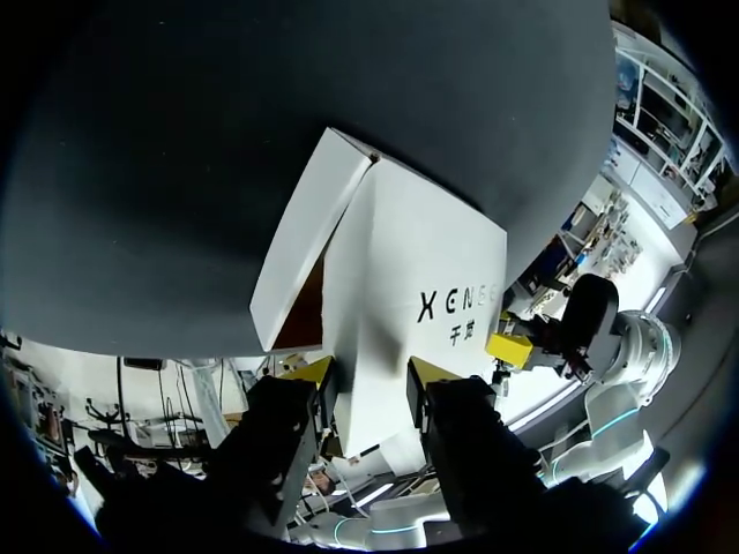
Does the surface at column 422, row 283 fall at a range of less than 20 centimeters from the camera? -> yes
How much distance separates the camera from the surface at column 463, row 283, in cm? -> Somewhere near 15.1 centimeters.
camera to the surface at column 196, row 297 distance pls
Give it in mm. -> About 134 millimeters from the camera.
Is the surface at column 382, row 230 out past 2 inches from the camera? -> yes
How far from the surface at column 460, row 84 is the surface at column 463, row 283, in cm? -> That's roughly 13.2 centimeters.
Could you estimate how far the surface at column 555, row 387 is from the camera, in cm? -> About 334.0 centimeters from the camera.
